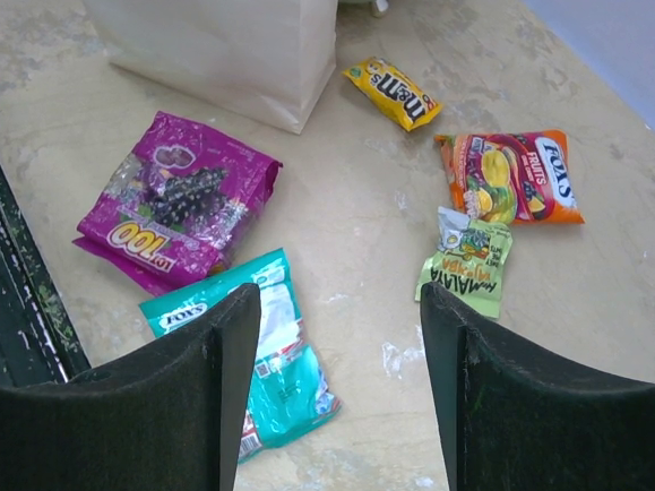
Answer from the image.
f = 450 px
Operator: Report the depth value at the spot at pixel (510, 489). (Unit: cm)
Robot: 7
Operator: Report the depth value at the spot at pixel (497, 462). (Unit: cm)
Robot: 8
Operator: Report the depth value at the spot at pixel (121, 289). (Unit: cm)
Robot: 45
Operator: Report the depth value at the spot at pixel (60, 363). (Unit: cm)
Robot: 42
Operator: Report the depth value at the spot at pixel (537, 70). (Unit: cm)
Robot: 58
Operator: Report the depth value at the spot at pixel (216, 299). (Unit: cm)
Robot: 41
